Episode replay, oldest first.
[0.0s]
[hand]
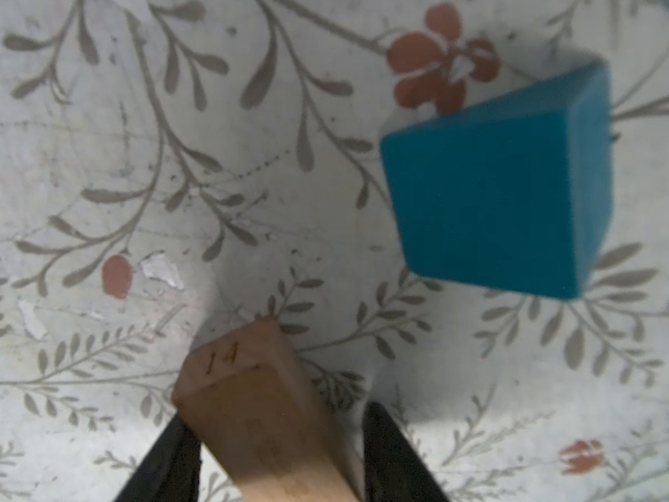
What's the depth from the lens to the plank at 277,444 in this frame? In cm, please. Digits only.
8.6
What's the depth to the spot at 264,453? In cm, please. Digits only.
8.6
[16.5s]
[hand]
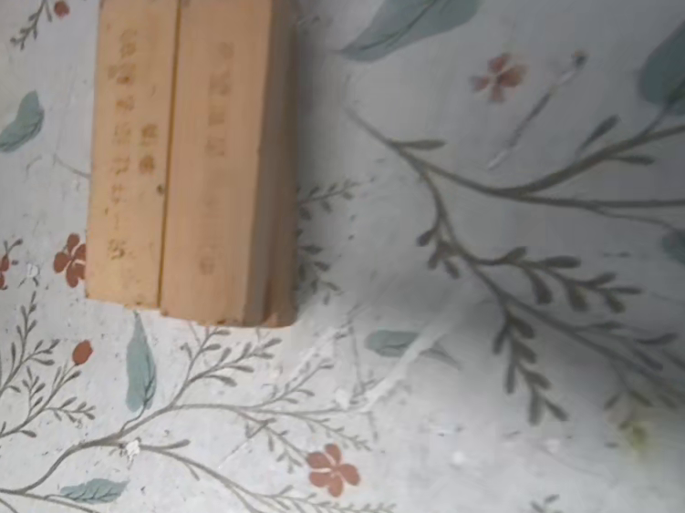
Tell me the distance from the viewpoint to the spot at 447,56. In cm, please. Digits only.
16.9
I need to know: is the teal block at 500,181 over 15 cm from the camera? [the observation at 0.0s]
Nope
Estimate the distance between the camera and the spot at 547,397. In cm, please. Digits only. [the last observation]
16.1
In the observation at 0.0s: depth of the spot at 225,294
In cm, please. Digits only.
8.5
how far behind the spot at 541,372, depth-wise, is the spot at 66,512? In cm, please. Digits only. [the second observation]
3.2
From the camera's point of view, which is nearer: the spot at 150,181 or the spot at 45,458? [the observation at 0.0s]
spot at 150,181
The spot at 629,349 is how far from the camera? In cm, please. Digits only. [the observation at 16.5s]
15.7
